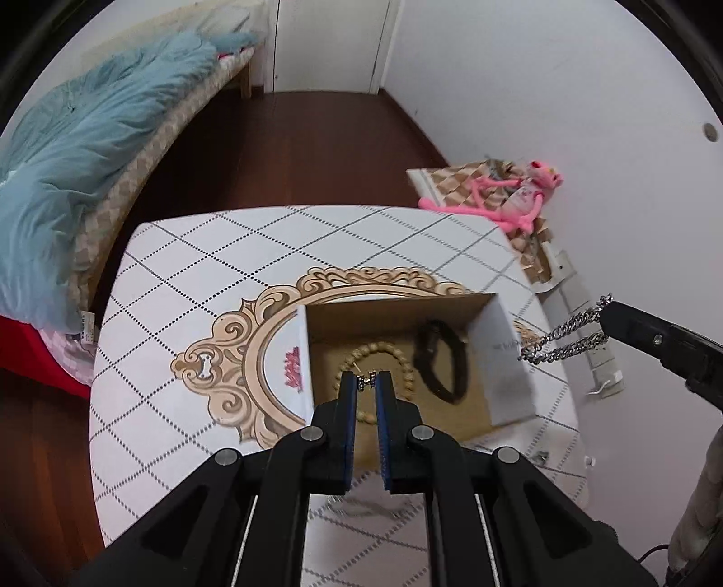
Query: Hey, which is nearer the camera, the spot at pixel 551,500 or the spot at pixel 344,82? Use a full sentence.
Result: Of the spot at pixel 551,500 and the spot at pixel 344,82, the shallower in depth is the spot at pixel 551,500.
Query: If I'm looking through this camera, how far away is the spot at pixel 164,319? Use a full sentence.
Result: The spot at pixel 164,319 has a depth from the camera of 23.9 cm.
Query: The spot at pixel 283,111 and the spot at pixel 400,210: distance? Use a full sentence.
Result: The real-world distance between the spot at pixel 283,111 and the spot at pixel 400,210 is approximately 166.7 cm.
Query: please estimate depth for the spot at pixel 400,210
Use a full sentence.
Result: Looking through the camera, the spot at pixel 400,210 is about 37.4 cm away.
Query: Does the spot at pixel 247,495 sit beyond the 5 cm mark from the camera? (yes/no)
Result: Yes
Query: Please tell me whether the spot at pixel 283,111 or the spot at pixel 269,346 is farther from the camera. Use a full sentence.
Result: Between the spot at pixel 283,111 and the spot at pixel 269,346, the one lying at greater depth is the spot at pixel 283,111.
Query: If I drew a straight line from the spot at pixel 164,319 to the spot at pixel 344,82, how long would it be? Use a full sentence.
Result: The distance from the spot at pixel 164,319 to the spot at pixel 344,82 is 233.6 cm.
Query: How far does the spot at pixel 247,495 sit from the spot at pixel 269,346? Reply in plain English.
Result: Straight-line distance, the spot at pixel 269,346 to the spot at pixel 247,495: 19.5 cm.
